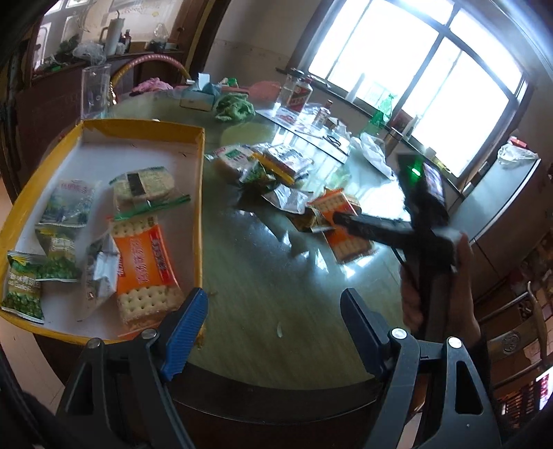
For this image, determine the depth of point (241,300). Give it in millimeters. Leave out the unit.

228

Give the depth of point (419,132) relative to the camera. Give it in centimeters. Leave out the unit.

126.9

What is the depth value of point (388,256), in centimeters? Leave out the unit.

39.7

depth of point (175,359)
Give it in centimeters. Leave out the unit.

6.7

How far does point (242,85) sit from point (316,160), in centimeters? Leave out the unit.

158.0

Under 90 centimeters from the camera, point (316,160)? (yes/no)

yes

